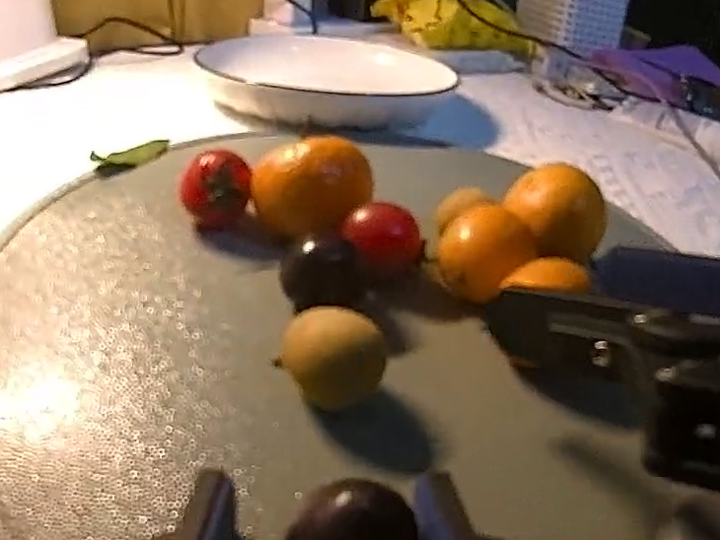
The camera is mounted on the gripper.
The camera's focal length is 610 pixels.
Should the lamp go down or up in the frame in order to reach the red tomato located at (217, 182)? Answer: down
Would the gripper, opening to 0.04 meters, be too small for the red tomato located at (217, 182)? True or false? Answer: false
Which way along the image's horizontal axis does the red tomato located at (217, 182) need to go to meet the lamp? Reply with left or right. Answer: left
The red tomato located at (217, 182) is the target. Does the lamp need to go farther from the camera or closer to it to reach it? Answer with one word. Answer: closer
